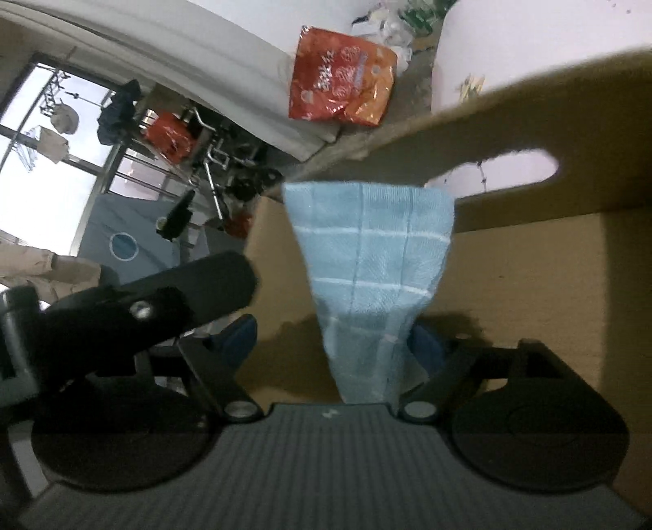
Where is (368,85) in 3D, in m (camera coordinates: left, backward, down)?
(-0.147, -1.086, -0.670)

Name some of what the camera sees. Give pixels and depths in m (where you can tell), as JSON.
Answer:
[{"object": "box wall", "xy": [530, 277], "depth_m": 0.159}, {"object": "towel", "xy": [371, 265]}]

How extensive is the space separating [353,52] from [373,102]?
0.228 m

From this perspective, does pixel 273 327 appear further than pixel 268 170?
No

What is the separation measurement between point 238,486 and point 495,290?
0.606ft

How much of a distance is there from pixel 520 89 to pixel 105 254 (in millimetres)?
2229

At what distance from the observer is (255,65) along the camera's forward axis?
1046 mm

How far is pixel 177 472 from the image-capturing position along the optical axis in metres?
0.036

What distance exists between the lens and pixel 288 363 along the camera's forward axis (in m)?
0.181

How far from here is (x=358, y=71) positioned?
1.063m

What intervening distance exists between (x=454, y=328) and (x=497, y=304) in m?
0.034

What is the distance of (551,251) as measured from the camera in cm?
15.1

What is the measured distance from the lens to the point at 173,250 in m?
1.947

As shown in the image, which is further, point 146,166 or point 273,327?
point 146,166

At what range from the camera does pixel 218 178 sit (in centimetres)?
154.0

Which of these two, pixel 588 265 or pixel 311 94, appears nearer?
pixel 588 265

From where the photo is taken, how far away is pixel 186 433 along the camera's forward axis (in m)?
0.045

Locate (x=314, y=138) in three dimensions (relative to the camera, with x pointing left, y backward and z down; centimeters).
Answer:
(8.1, -136.6, -53.9)
